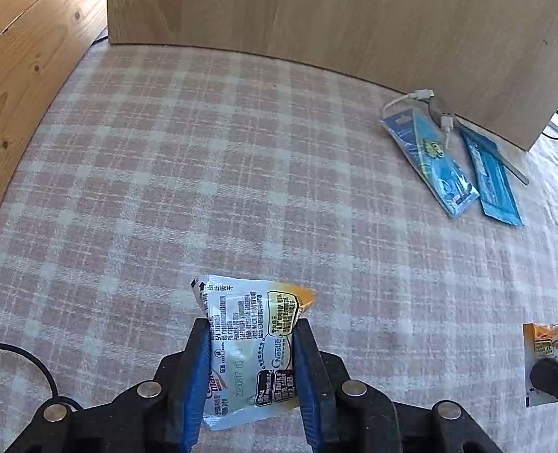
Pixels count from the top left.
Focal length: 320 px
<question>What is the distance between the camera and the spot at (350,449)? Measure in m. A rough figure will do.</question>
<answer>About 0.06 m from the camera.</answer>
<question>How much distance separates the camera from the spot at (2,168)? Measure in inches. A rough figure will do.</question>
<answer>7 in from the camera.</answer>
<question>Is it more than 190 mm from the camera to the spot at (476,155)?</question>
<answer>Yep</answer>
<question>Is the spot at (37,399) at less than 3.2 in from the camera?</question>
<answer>Nope</answer>
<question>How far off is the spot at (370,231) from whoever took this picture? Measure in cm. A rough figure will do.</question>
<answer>22 cm, roughly.</answer>
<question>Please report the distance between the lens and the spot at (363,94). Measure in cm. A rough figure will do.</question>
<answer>Around 29 cm.</answer>
